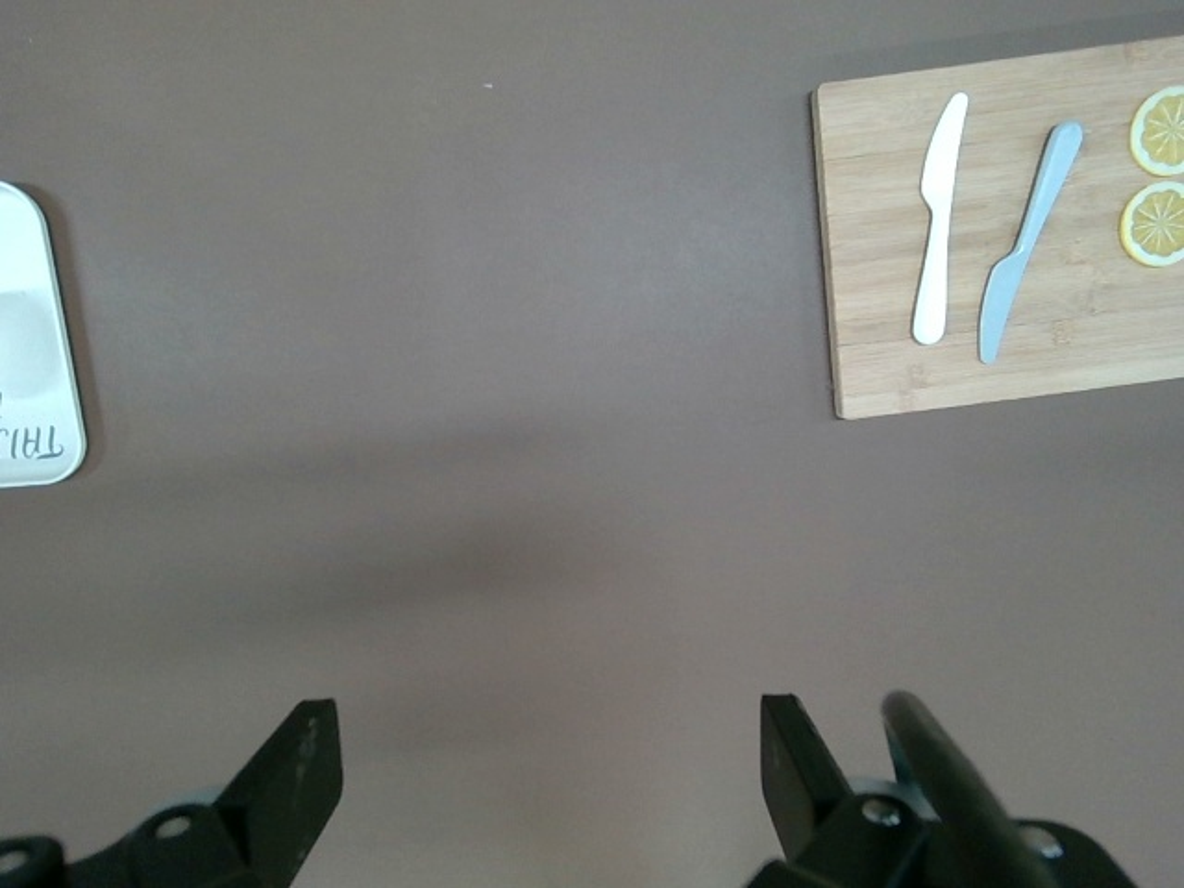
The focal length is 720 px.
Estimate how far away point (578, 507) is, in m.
0.55
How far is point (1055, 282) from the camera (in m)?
0.52
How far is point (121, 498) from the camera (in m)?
0.55
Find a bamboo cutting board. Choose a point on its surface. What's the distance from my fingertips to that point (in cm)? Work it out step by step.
Where the fingertips would meet: at (549, 707), depth ~ 16.4 cm
Bamboo cutting board: at (1096, 322), depth ~ 52.5 cm
Forward = object depth - fingertip depth = 52.5 - 16.4 = 36.1 cm
Right of the fingertips ~ 38.1 cm
Down from the fingertips ~ -15.2 cm
Distance = sqrt(forward**2 + right**2 + down**2) = sqrt(36.1**2 + 38.1**2 + (-15.2)**2) = 54.6 cm
